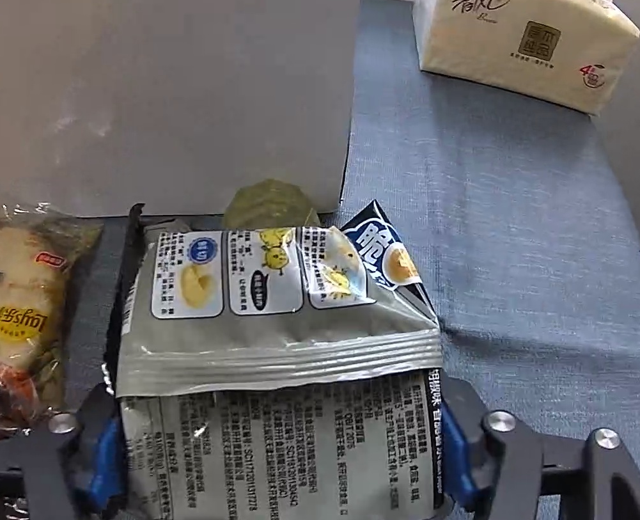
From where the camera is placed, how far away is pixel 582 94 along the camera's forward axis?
7.68 inches

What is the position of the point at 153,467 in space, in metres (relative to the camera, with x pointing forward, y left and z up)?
(0.077, 0.037, -0.049)

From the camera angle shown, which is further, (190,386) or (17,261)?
(17,261)

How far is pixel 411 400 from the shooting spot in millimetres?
86

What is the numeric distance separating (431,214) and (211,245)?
98 mm

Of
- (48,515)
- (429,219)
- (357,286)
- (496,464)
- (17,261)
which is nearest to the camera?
(48,515)

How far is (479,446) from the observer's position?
7.4 centimetres

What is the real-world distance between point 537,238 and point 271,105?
125 mm

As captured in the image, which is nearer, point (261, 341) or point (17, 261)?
point (261, 341)

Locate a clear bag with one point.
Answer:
(10, 309)

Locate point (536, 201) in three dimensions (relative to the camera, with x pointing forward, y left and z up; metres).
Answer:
(0.166, -0.104, 0.026)

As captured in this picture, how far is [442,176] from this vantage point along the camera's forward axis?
16.9cm

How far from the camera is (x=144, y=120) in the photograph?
0.107m

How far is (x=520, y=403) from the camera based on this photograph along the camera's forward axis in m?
0.119

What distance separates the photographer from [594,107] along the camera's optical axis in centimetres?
20.0

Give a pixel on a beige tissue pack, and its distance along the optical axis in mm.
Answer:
(523, 35), 174 mm

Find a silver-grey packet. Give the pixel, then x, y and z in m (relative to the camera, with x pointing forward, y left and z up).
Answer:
(280, 374), at (0.083, 0.008, -0.025)

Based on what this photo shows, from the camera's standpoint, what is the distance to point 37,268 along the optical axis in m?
0.117

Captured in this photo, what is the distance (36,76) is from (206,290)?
8.4cm

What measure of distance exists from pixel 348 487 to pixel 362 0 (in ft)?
1.071
